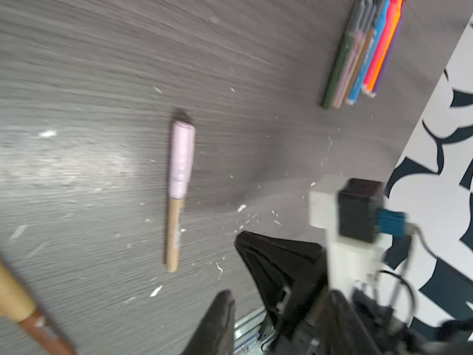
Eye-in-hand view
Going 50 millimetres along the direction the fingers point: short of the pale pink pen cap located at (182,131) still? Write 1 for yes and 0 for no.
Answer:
1
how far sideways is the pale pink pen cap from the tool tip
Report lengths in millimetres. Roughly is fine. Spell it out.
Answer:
Sixty-five millimetres to the left.
